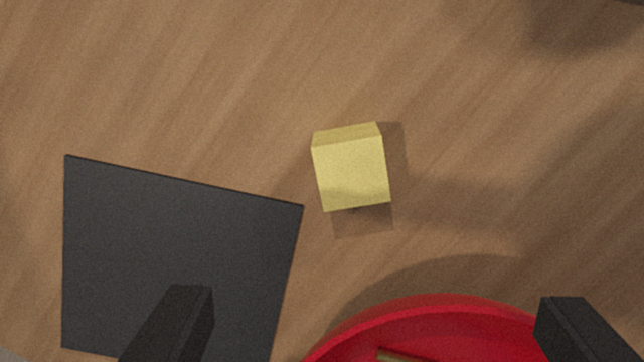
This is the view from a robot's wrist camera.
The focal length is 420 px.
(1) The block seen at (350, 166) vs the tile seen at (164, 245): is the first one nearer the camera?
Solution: yes
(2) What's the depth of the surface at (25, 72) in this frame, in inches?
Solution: 6.8in
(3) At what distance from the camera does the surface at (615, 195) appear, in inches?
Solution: 7.2in
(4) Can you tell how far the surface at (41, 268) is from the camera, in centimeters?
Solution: 20.4cm
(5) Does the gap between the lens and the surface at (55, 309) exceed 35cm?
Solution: no
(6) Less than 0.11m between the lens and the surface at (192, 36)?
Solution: no
